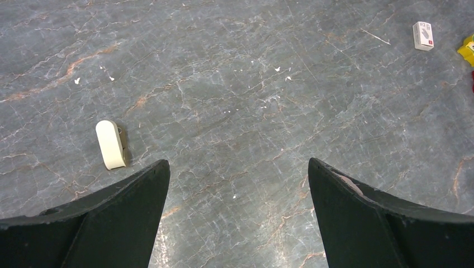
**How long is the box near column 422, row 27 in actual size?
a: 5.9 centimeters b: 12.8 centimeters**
a

